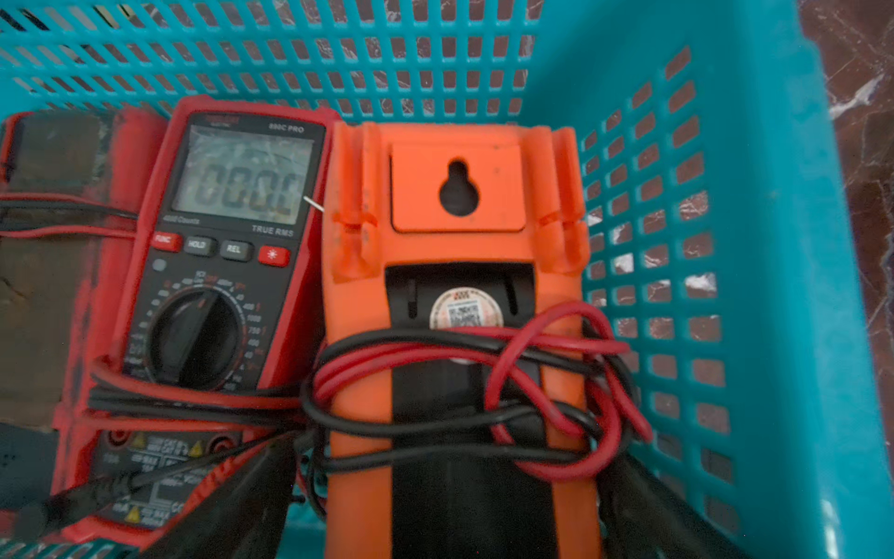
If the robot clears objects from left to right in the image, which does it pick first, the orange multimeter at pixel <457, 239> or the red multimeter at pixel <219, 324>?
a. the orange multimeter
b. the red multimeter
b.
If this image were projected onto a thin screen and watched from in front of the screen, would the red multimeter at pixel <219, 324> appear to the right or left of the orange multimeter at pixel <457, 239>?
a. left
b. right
a.
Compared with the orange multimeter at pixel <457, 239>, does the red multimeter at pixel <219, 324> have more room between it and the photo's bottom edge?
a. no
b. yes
a.
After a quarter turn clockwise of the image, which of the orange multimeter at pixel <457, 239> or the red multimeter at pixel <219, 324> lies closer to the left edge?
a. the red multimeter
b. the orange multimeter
a.
